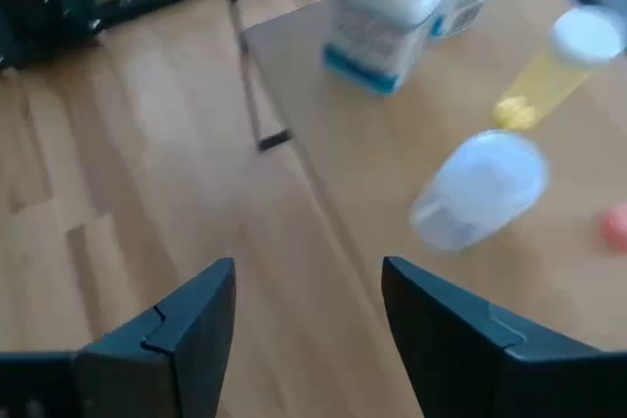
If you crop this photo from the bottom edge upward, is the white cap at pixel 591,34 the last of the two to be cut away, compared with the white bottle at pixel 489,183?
yes
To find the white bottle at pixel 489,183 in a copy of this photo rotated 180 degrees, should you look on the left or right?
left
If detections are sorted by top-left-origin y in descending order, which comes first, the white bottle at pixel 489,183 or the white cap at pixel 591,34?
the white bottle
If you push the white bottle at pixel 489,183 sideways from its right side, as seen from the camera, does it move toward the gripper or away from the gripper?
toward the gripper
